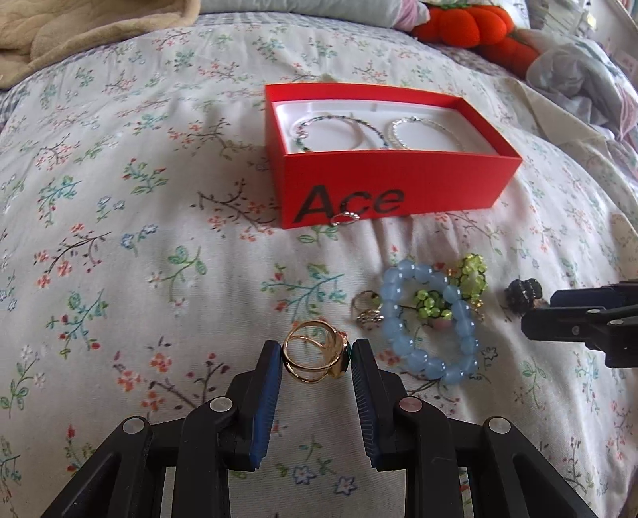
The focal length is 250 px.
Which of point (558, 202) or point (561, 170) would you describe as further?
point (561, 170)

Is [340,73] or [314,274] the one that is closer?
[314,274]

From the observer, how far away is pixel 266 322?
0.14 metres

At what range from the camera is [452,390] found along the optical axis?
13.4 centimetres

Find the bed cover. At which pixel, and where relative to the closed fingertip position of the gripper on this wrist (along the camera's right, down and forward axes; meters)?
(160, 279), offset (-0.086, -0.029, 0.012)

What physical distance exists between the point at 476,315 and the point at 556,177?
308mm

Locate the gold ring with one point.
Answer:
[315,356]

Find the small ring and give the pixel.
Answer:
[345,218]

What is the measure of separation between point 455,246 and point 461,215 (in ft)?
0.12

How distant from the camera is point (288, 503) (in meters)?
0.09

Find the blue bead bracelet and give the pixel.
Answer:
(429, 318)

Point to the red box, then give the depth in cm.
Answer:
[399,191], 17.7 cm

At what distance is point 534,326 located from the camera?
13.4 centimetres

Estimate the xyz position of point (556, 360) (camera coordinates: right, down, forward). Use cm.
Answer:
(15.3, 6.0, 13.9)

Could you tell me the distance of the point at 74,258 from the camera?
0.13 m

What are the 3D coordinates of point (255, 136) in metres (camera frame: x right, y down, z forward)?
(-0.054, -0.110, 0.225)

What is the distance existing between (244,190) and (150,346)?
0.12m

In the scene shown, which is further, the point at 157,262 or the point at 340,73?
the point at 340,73

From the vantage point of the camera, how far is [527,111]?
41.6 centimetres

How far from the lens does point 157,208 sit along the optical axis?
0.542 feet

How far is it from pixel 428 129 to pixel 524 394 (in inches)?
7.98

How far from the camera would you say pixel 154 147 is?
201 millimetres
